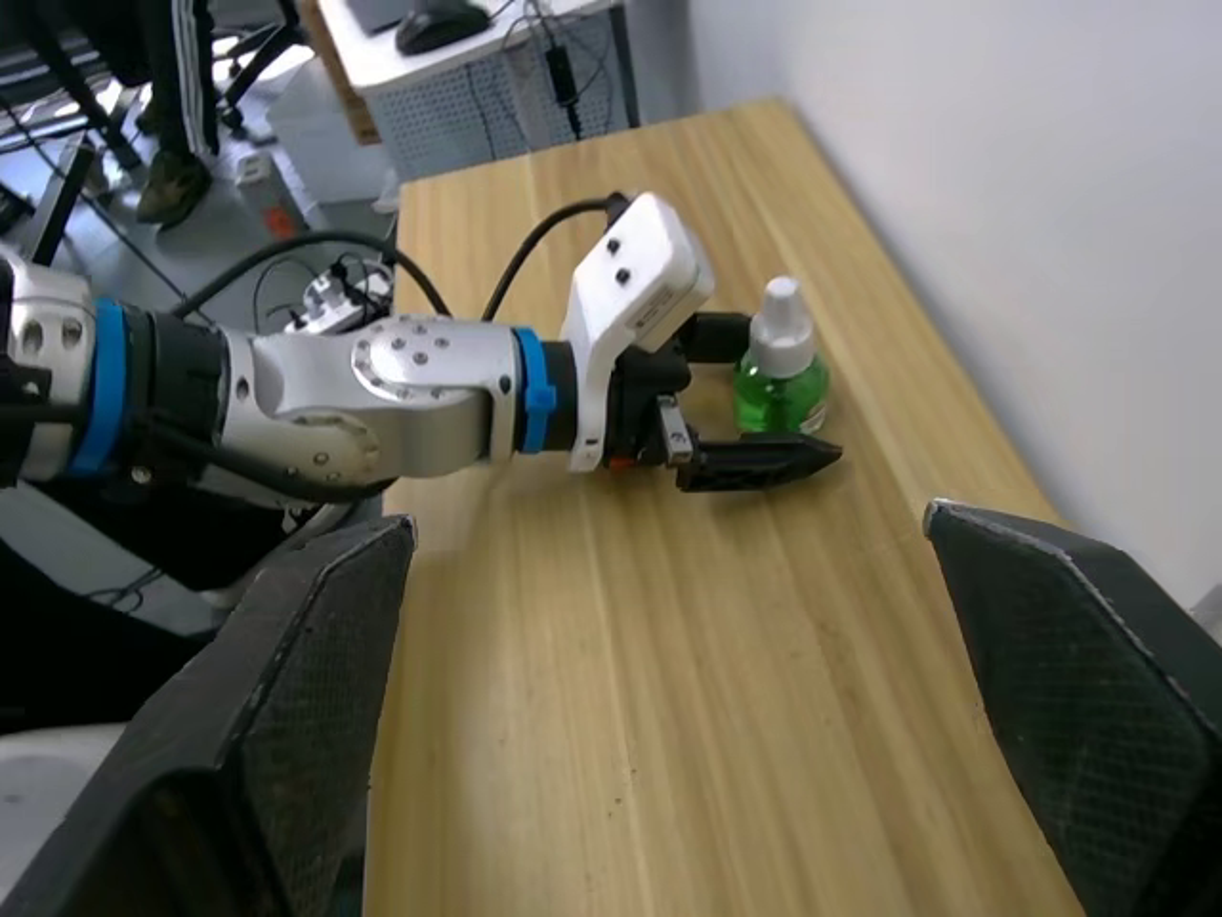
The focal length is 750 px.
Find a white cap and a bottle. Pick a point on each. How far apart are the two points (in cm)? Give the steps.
White cap: pixel (783, 329), depth ≈ 30.8 cm
Bottle: pixel (783, 377), depth ≈ 32.3 cm
Difference across the image ≈ 1.8 cm
Depth difference = 32.3 − 30.8 = 1.5 cm
Total distance = √(difference across the image² + depth difference²) = √(1.8² + 1.5²) = 2.3 cm
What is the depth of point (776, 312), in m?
0.305
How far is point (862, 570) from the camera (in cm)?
30.3
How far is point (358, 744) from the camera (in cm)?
7.7
